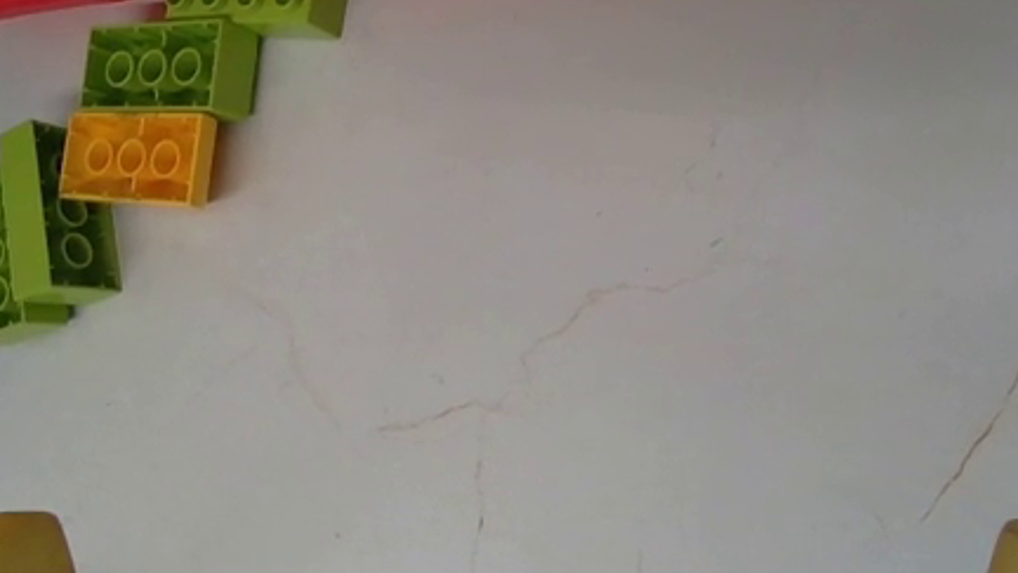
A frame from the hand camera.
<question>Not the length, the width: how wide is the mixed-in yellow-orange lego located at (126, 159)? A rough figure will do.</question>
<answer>3 cm</answer>
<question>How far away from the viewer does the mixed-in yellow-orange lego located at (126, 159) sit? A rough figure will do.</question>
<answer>32 cm</answer>
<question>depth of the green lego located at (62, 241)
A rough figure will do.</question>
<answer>33 cm</answer>
